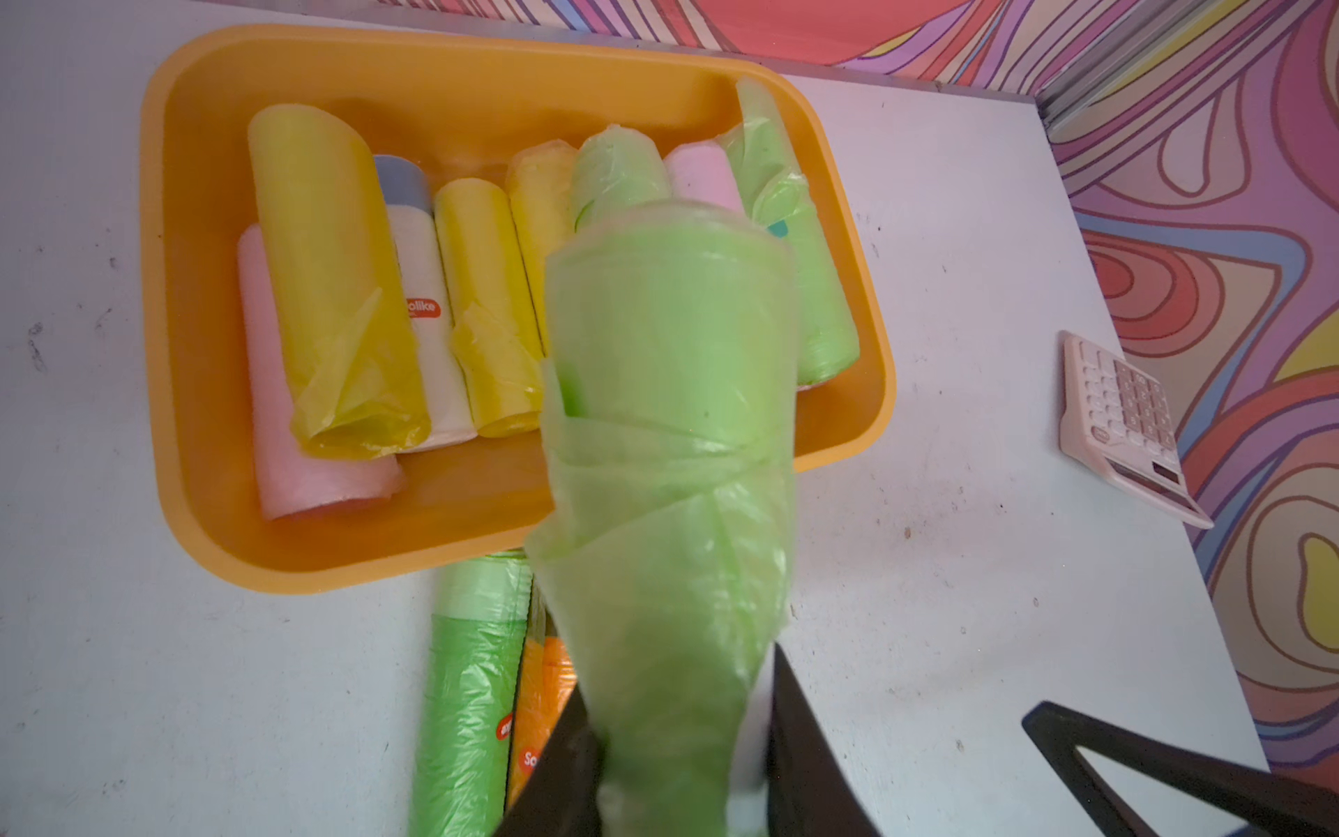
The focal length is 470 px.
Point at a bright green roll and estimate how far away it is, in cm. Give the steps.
Pixel: (621, 178)
Edge pixels: (572, 185), (659, 154)
Apparent span = √((659 - 572)² + (185 - 154)²) = 92 px
Actual span ≈ 4.6 cm
Depth = focal length · actual span / apparent span = 470 · 4.6 / 92 = 23.5 cm
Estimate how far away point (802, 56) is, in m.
0.446
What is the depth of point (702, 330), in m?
0.072
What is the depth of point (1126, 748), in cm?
16.3
